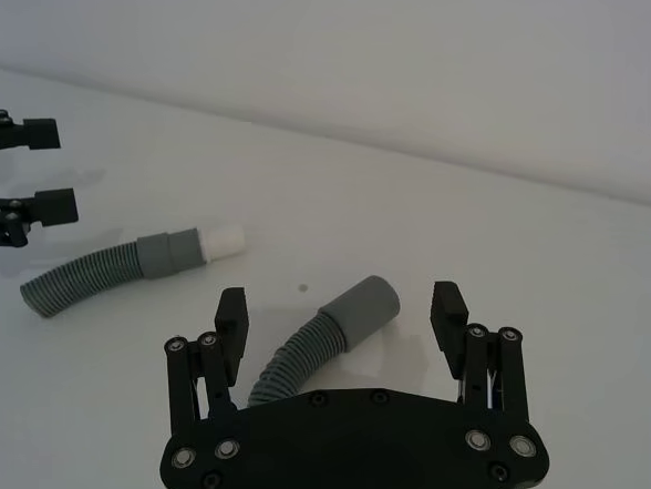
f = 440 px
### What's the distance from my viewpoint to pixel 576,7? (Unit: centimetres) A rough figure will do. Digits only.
27

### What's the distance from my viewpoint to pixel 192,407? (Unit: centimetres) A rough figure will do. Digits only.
13

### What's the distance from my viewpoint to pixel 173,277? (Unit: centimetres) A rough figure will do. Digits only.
27

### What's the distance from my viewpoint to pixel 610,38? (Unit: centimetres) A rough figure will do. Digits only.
27

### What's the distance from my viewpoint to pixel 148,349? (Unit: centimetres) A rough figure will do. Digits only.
23

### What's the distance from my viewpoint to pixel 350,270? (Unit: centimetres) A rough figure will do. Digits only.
27

